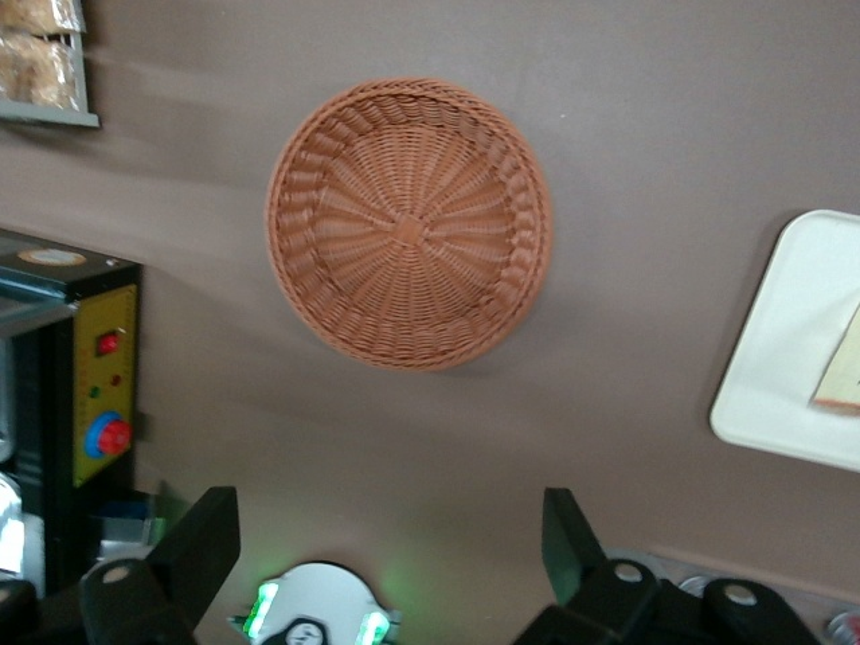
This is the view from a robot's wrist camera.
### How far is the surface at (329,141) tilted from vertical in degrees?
~34°.

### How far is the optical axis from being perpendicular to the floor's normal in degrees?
~72°.

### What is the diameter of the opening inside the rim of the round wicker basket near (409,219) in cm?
~27.4 cm.

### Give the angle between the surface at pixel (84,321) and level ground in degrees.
~89°.

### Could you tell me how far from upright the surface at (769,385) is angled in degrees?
~89°.

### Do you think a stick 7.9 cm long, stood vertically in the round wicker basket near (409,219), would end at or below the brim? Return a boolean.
False

